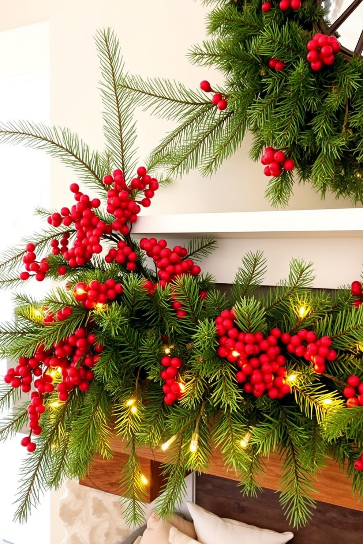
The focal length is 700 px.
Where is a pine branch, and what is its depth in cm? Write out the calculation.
Location: (116, 105)
Opposite edges: (105, 29), (127, 177)
Apparent size = √((127 - 105)² + (177 - 29)²) = 150 px
Actual size ≈ 22.0 cm
Depth = focal length · actual size / apparent size = 700 · 22.0 / 150 = 102.7 cm
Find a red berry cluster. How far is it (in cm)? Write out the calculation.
Location: (253, 357)
Opposite edges: (219, 316), (285, 394)
Apparent size = √((285 - 219)² + (394 - 316)²) = 102 px
Actual size ≈ 12.3 cm
Depth = focal length · actual size / apparent size = 700 · 12.3 / 102 = 84.4 cm
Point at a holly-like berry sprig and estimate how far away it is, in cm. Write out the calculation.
Location: (96, 225)
Opposite edges: (24, 279), (156, 178)
Apparent size = √((156 - 24)² + (279 - 178)²) = 166 px
Actual size ≈ 22.7 cm
Depth = focal length · actual size / apparent size = 700 · 22.7 / 166 = 95.7 cm
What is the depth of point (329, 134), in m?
0.864
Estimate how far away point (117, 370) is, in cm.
88.5
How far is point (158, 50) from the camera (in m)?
1.161
